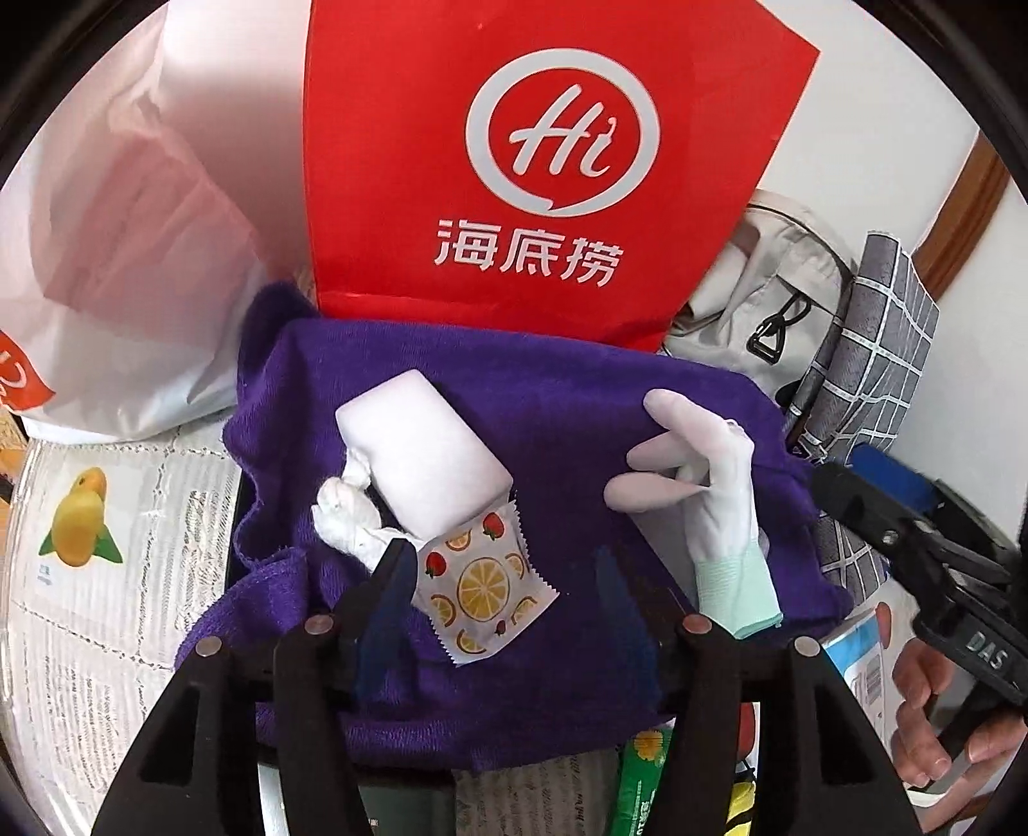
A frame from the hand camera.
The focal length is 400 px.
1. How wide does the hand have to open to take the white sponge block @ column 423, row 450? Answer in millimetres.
roughly 51 mm
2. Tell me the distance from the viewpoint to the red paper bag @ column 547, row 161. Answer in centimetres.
It's 13.9 cm away.
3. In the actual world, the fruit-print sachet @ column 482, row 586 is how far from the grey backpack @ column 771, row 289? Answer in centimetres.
~28.2 cm
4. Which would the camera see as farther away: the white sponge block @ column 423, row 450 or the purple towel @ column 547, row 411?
The purple towel is deeper.
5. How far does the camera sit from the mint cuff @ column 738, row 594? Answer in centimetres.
About 18.4 cm.
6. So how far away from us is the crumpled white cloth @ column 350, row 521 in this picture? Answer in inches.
Looks like 6.3 in.
